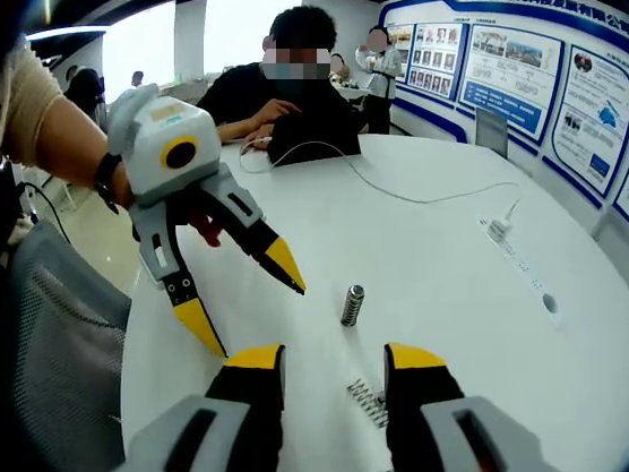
Operator: Find out if the table @ (319, 406) is farther than 420 millimeters from the camera
(Y/N)
Robot: N
Operator: Could you estimate how far the sprung pin @ (354, 305) is from the camera? Measure in millimetres.
Robot: 206 millimeters
Operator: Between the point at (216, 169) and the point at (286, 234), what's closest to the camera?
Robot: the point at (216, 169)
